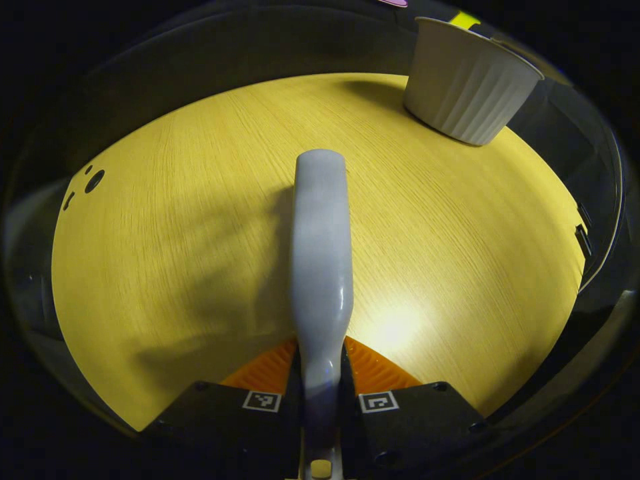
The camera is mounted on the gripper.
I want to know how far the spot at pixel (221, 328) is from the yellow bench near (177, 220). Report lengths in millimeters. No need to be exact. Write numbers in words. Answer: One hundred twenty-three millimetres.
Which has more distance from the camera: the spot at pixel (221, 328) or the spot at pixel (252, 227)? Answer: The spot at pixel (252, 227).
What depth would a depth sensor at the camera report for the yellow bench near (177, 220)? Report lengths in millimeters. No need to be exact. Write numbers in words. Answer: One hundred seventy-four millimetres.
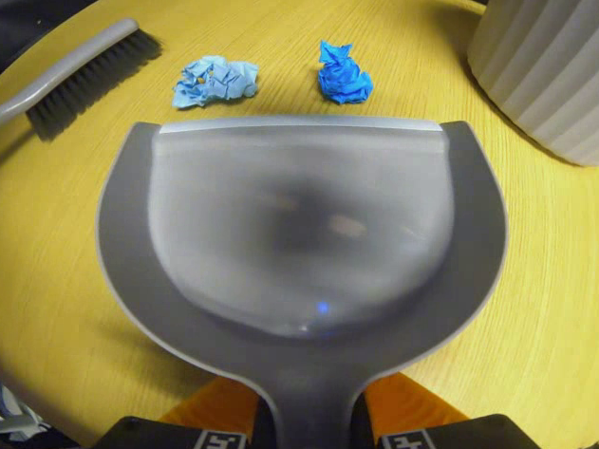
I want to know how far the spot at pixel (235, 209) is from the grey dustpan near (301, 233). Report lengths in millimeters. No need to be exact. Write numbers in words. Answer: Thirty-nine millimetres.
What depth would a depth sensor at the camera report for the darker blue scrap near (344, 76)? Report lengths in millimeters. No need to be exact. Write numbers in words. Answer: One hundred sixty-seven millimetres.
